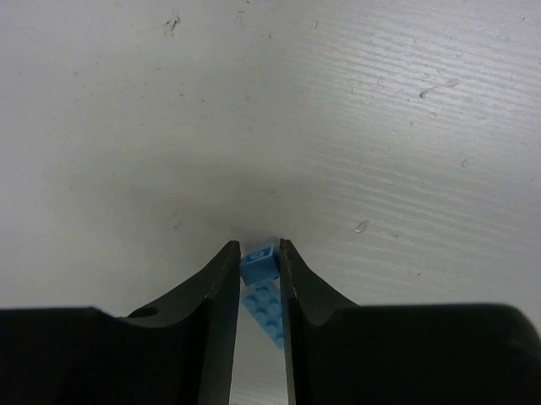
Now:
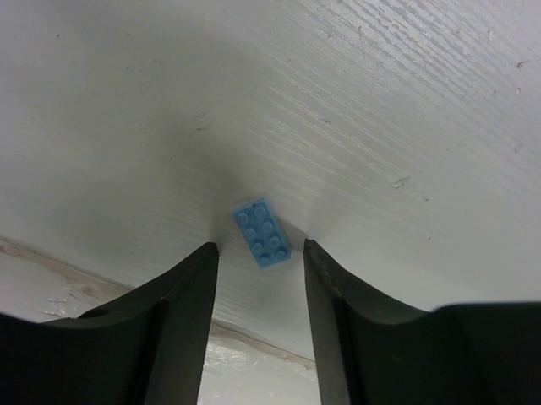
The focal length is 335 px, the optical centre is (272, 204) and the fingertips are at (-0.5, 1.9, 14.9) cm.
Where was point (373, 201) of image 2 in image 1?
[343, 250]
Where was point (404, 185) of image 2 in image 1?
[366, 227]
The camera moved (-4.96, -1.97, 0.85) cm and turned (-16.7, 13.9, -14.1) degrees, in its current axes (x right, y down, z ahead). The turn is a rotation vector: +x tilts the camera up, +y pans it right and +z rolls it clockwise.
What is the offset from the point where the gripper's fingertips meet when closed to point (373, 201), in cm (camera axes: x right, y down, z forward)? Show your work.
Match in image 1: (343, 250)
Lens distortion: small
Without the rotation = (343, 250) rotated by (16.7, -13.9, 14.1) degrees = (260, 158)
Disparity in x = 260 - 373 = -113 px
Pixels from centre = 260 - 272 = -12 px
Depth = (focal length · move right - pixels from centre · move ahead) / disparity = (335 · (-4.96) - (-12) · 0.85) / (-113) = (-1661.6 - (-10.2)) / (-113) = -1651.4 / (-113) = 14.6 cm
Right of the camera = (x - centre x) · depth / focal length = (373 - 272) · 14.6 / 335 = 4.4 cm
Down from the camera = (y - centre y) · depth / focal length = (201 - 204) · 14.6 / 335 = -0.1 cm
From the fingertips = (right, down, depth) - fingertips = (4.4, -0.1, 14.6) - (-0.5, 1.9, 14.9) = (4.9, -2.0, -0.3) cm
Between the fingers? maybe
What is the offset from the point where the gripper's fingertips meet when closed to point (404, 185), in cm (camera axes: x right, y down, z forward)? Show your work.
Match in image 1: (366, 227)
Lens distortion: small
Without the rotation = (366, 227) rotated by (16.7, -13.9, 14.1) degrees = (287, 142)
Disparity in x = 287 - 404 = -117 px
Pixels from centre = 287 - 272 = 15 px
Depth = (focal length · move right - pixels from centre · move ahead) / disparity = (335 · (-4.96) - 15 · 0.85) / (-117) = (-1661.6 - 12.75) / (-117) = -1674.35 / (-117) = 14.3 cm
Right of the camera = (x - centre x) · depth / focal length = (404 - 272) · 14.3 / 335 = 5.6 cm
Down from the camera = (y - centre y) · depth / focal length = (185 - 204) · 14.3 / 335 = -0.8 cm
From the fingertips = (right, down, depth) - fingertips = (5.6, -0.8, 14.3) - (-0.5, 1.9, 14.9) = (6.1, -2.7, -0.6) cm
Between the fingers? no
